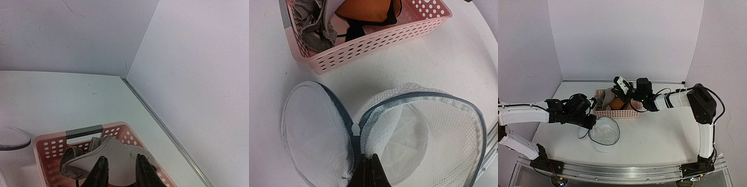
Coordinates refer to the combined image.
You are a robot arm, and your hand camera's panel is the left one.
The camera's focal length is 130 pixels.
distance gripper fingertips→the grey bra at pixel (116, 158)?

roughly 12.8 cm

